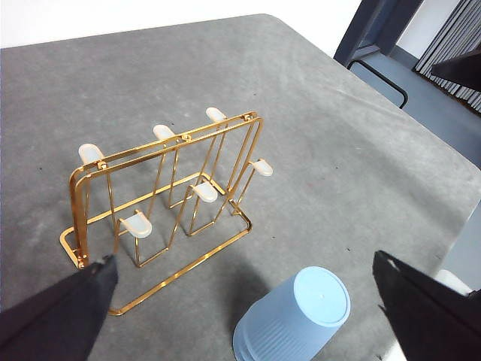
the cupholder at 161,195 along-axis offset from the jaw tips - 371 millimetres.
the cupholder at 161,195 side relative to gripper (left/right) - Left.
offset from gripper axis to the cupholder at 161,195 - Left by 128 millimetres, down by 131 millimetres.
